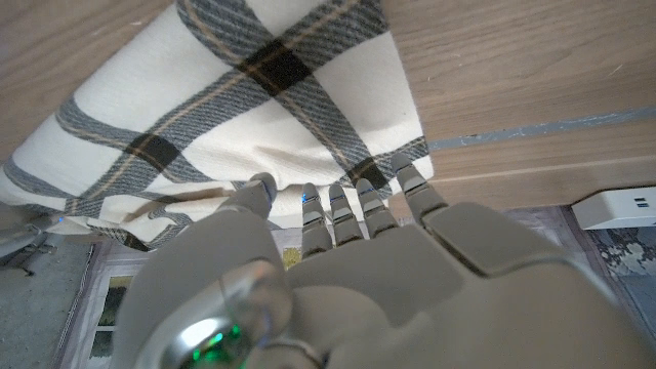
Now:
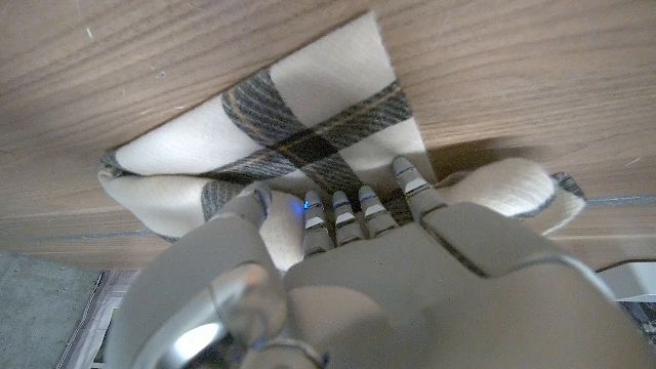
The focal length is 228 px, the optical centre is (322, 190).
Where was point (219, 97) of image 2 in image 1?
[174, 4]
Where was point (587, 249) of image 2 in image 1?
[563, 180]
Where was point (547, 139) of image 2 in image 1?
[532, 47]
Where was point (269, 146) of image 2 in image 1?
[237, 65]
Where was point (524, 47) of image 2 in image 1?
out of view
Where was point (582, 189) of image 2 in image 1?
[564, 108]
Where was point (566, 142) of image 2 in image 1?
[550, 50]
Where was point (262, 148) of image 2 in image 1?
[231, 69]
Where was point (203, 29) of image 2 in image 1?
out of view
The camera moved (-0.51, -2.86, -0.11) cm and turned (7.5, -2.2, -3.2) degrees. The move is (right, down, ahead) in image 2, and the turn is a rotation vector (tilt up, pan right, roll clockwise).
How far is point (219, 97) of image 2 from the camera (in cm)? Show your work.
Same point in image 1: (174, 4)
Lens distortion: small, but non-square pixels can throw off triangulation
Depth ≈ 14.2 cm
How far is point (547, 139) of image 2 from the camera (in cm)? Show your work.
Same point in image 1: (532, 47)
Lens distortion: small, but non-square pixels can throw off triangulation
Depth ≈ 16.4 cm
